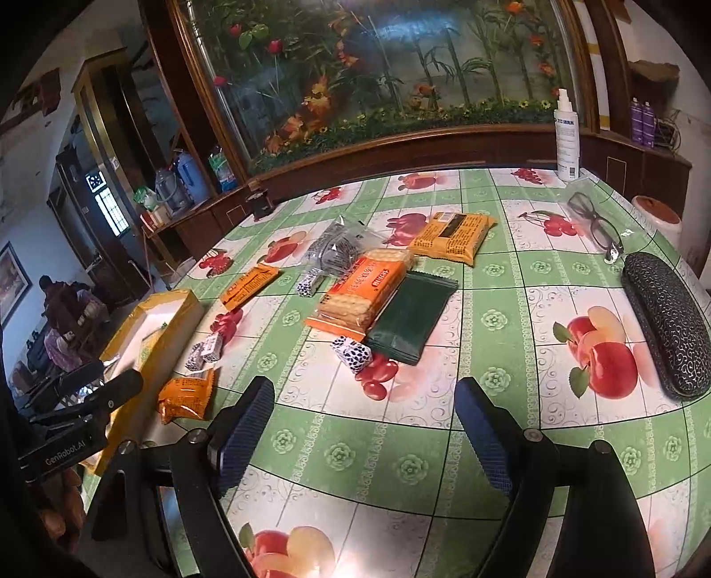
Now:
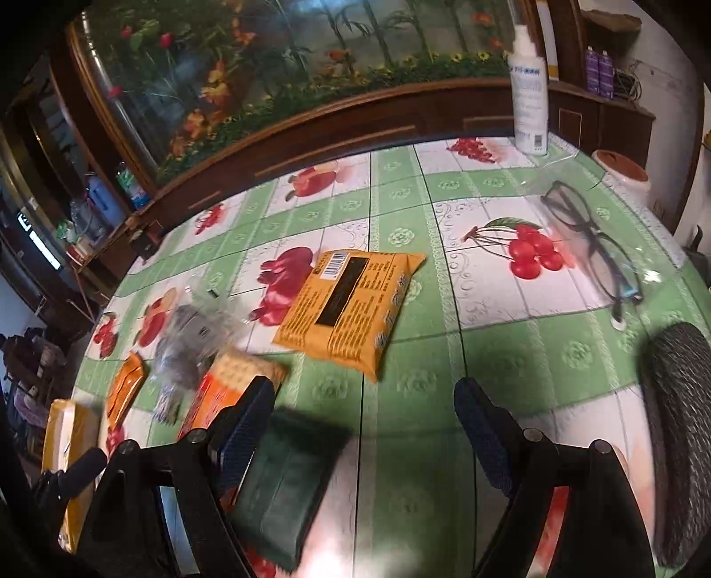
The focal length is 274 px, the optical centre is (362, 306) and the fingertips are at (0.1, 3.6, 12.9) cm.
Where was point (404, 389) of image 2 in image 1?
[486, 271]
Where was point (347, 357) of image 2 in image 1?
[457, 251]
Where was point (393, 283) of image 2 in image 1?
[480, 225]
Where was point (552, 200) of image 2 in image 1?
[573, 203]
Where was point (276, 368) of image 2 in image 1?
[412, 256]
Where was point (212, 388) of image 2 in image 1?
[365, 263]
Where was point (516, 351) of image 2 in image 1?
[546, 261]
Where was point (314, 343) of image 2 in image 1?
[438, 244]
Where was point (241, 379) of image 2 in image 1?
[392, 257]
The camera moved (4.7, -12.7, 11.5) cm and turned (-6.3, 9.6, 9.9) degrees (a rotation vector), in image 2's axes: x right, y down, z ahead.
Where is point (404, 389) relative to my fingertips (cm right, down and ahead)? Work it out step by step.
In image 1: (486, 271)
Lens distortion: small
Without the rotation = (486, 271) rotated by (6.3, -9.6, -9.9) degrees = (427, 226)
Disparity in y = 226 - 389 = -163 px
Pixels from centre = 226 - 306 = -80 px
Depth = (focal length * move down - pixels from centre * move ahead) / disparity = (274 * (-12.7) - (-80) * 11.5) / (-163) = (-3479.8 - (-920)) / (-163) = -2559.8 / (-163) = 15.7 cm
Right of the camera ≈ 2.5 cm
Down from the camera ≈ 4.9 cm
Offset = (right, down, depth) - fingertips = (2.5, 4.9, 15.7) - (0.1, 3.6, 12.9) = (2.4, 1.3, 2.8) cm
Between the fingers? no
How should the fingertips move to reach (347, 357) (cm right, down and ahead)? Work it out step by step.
In image 1: (457, 251)
Lens distortion: small
Without the rotation = (457, 251) rotated by (6.3, -9.6, -9.9) degrees = (397, 210)
Disparity in y = 210 - 357 = -147 px
Pixels from centre = 210 - 306 = -96 px
Depth = (focal length * move down - pixels from centre * move ahead) / disparity = (274 * (-12.7) - (-96) * 11.5) / (-147) = (-3479.8 - (-1104)) / (-147) = -2375.8 / (-147) = 16.2 cm
Right of the camera = (x - centre x) * depth / focal length = (347 - 362) * 16.2 / 274 = -0.9 cm
Down from the camera = (y - centre y) * depth / focal length = (357 - 306) * 16.2 / 274 = 3.0 cm
Offset = (right, down, depth) - fingertips = (-0.9, 3.0, 16.2) - (0.1, 3.6, 12.9) = (-1.0, -0.6, 3.3) cm
Between the fingers? no
